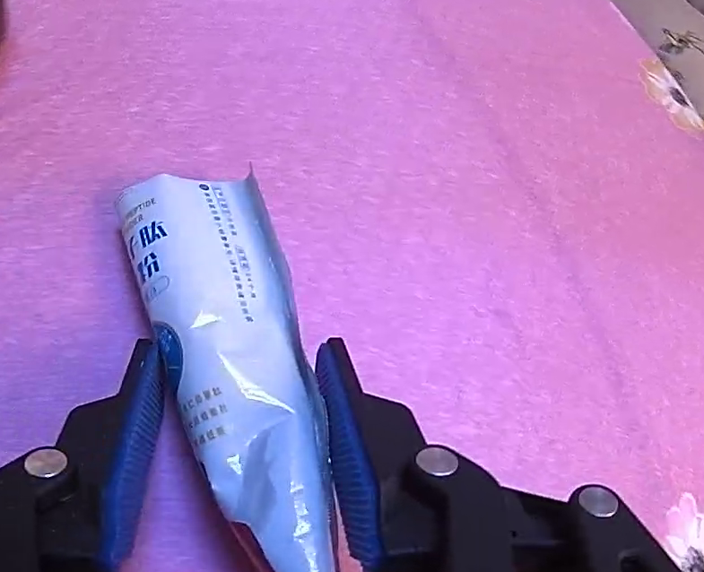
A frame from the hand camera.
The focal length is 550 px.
camera depth of the pink table cloth at (327, 39) (centimetres): 19
depth to the spot at (468, 285) (centimetres): 16
the spot at (511, 314) depth from viewpoint (centimetres): 16
estimated depth of the spot at (268, 429) (centimetres): 10
